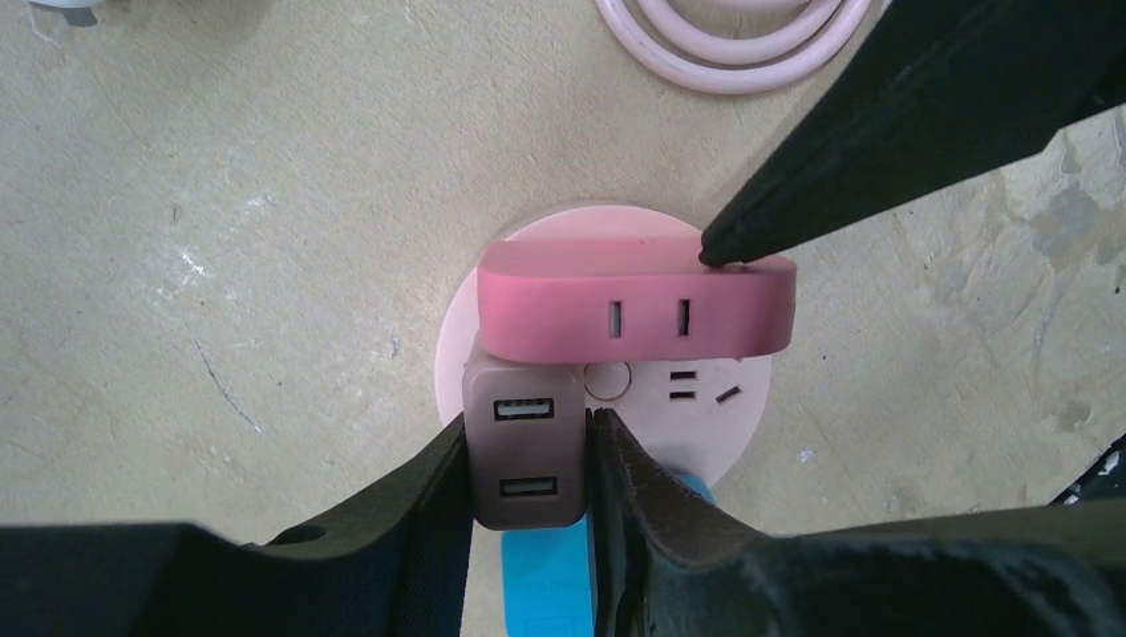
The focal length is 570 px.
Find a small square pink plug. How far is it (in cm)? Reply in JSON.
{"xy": [525, 454], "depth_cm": 12.1}
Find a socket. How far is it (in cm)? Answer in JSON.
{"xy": [724, 418], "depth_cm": 17.2}
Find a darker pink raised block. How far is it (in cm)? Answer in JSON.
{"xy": [635, 305], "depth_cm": 10.3}
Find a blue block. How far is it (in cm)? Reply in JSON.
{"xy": [545, 584], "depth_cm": 16.1}
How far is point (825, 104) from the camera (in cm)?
7.5
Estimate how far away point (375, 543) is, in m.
0.067
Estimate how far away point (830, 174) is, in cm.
8.0
